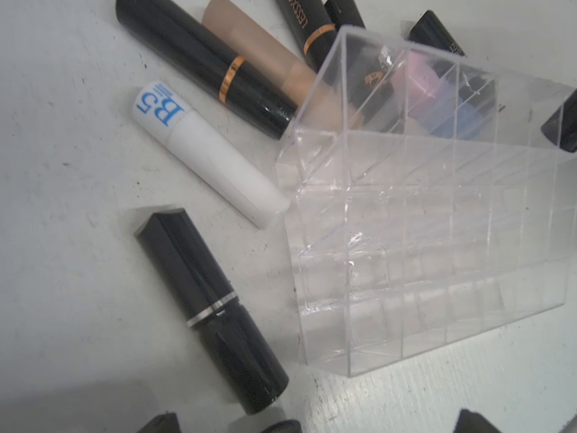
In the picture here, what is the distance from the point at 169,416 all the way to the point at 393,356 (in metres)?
0.112

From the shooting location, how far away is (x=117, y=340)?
0.113m

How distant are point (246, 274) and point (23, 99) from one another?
10.9 cm

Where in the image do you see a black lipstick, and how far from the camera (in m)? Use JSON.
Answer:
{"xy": [213, 308], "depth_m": 0.114}

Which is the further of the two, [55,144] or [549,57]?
[549,57]

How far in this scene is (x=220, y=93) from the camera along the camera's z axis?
5.95 inches

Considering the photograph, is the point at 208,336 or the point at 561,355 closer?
the point at 208,336

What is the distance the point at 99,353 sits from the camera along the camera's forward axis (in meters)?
0.110

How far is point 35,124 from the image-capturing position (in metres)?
0.128

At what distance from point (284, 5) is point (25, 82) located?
134 mm

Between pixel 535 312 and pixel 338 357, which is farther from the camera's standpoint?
pixel 535 312

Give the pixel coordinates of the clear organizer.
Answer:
(429, 326)

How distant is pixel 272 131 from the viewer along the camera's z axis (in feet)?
0.512

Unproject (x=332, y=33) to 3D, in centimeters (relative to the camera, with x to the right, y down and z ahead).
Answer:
(2.7, -9.7, 18.2)

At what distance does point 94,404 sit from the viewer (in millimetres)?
104

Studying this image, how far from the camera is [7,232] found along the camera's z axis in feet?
0.371

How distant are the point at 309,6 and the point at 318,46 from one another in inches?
0.85

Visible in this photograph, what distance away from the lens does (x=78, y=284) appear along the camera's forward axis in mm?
115

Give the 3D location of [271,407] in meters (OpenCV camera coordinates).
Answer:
(-0.007, 0.079, 0.124)
